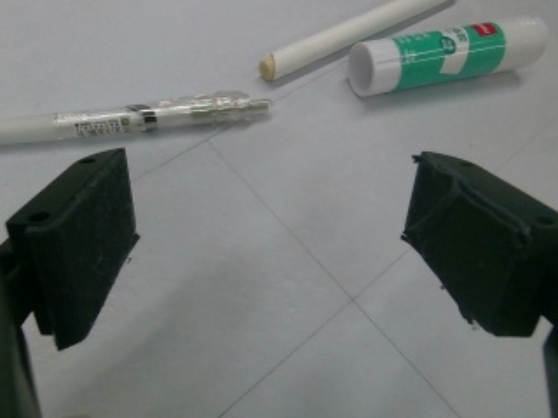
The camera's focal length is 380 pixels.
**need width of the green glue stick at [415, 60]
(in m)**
0.024 meters

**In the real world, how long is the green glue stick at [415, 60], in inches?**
3.9 inches

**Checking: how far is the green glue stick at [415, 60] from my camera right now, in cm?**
17.3 centimeters

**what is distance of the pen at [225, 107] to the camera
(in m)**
0.173 meters

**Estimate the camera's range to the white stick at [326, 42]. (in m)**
0.195 meters

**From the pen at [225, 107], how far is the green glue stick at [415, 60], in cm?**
9.0 centimeters

